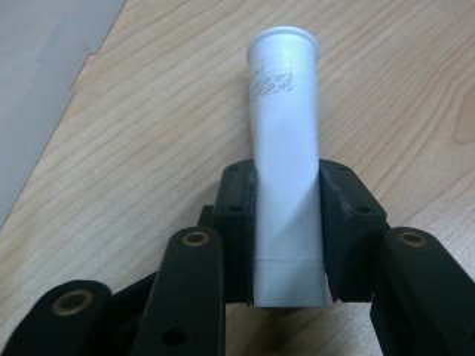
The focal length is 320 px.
1. How far should the jaws open to grab the white plastic tube located at (282,52)? I need it in meters. No need to be exact.
0.02 metres
2. How much length does the white plastic tube located at (282,52) have? I need it in meters. No need to be exact.
0.08 metres
3. What's the distance to the white plastic tube located at (282,52) from the camera position? I need it in meters. No need to be exact.
0.10 metres
